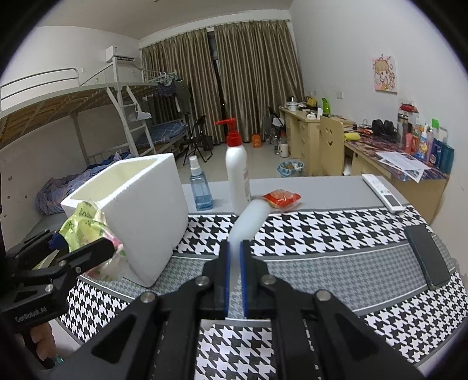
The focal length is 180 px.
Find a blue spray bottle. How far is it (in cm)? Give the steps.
Location: (199, 189)
Opposite edges: (193, 155), (206, 210)
Size in pixels = sqrt((206 - 193)^2 + (210 - 155)^2) = 57 px
Physical size ≈ 13.2 cm
Depth = focal length * physical size / size in pixels = 180 * 13.2 / 57 = 41.7 cm
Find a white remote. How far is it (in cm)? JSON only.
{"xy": [383, 195], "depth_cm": 33.5}
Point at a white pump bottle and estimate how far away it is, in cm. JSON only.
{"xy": [237, 175], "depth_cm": 33.3}
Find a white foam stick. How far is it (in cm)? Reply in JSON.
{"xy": [248, 219], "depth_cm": 13.1}
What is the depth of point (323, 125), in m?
1.032
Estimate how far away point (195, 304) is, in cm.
6.4
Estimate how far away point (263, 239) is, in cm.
31.8
